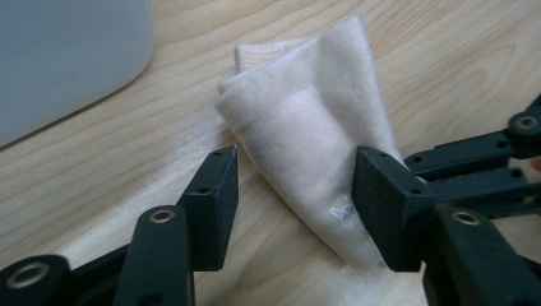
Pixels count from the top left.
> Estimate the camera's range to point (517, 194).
About 9.1 centimeters from the camera.
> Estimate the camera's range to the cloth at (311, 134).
About 8.8 centimeters from the camera.
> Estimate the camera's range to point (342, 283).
About 10.6 centimeters from the camera.
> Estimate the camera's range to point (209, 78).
About 13.7 centimeters from the camera.
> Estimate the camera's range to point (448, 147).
About 10.7 centimeters from the camera.
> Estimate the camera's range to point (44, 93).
About 9.5 centimeters from the camera.
